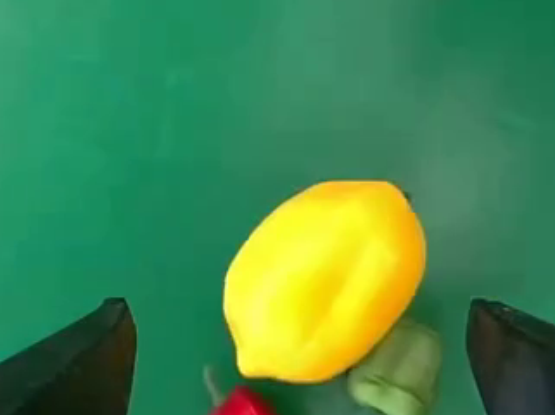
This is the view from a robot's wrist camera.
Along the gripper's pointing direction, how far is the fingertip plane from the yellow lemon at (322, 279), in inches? 1.0
